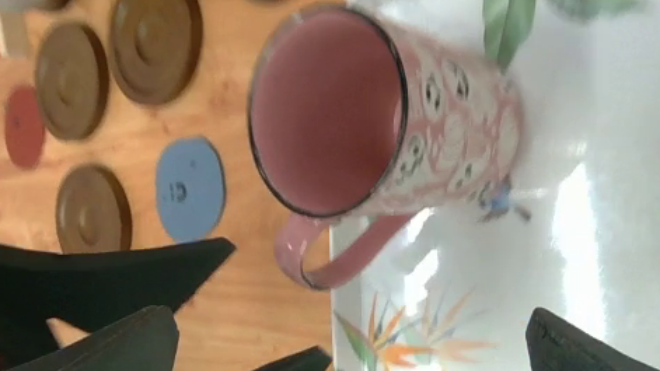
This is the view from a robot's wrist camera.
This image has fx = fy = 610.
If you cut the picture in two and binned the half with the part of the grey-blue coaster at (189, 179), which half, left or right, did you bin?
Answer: left
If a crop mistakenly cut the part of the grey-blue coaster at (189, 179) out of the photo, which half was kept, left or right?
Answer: right
